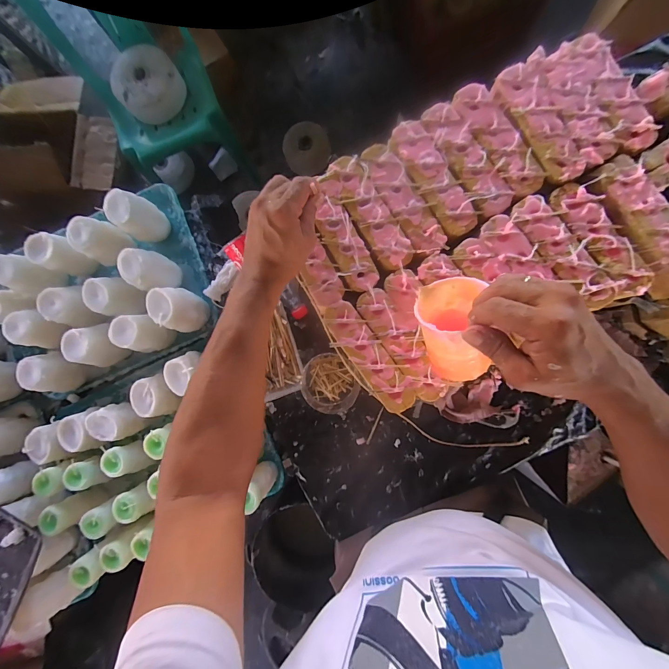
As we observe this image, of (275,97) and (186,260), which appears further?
(275,97)

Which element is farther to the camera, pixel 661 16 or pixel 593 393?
pixel 661 16

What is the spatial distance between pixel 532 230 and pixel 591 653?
394mm

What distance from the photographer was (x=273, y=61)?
1335 millimetres

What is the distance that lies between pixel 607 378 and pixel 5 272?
2.996 ft

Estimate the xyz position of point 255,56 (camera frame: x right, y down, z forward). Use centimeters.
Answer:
(-33.3, -116.4, 131.4)

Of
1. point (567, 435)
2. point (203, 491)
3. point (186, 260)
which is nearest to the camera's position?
point (203, 491)

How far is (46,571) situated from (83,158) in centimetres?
132.3

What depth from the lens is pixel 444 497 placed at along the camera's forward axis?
58.2cm

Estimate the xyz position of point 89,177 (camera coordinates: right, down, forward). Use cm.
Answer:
(-93.3, -59.5, 119.2)

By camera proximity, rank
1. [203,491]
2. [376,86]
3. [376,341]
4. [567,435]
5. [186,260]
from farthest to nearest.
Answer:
[376,86] → [186,260] → [567,435] → [376,341] → [203,491]

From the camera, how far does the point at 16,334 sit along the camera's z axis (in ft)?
1.994

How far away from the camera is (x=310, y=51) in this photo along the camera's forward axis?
1358 millimetres

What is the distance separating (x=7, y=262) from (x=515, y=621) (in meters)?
0.899

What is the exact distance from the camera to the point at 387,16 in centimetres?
119.8

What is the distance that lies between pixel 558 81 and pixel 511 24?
1.224 metres

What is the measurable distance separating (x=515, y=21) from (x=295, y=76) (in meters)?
0.871

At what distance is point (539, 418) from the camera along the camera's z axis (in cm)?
58.2

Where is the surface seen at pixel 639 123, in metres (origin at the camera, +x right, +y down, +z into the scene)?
(0.373, -0.257, 0.383)

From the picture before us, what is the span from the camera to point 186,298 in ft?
2.009

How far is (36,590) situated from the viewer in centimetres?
57.8

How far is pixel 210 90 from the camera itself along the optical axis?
104.9cm
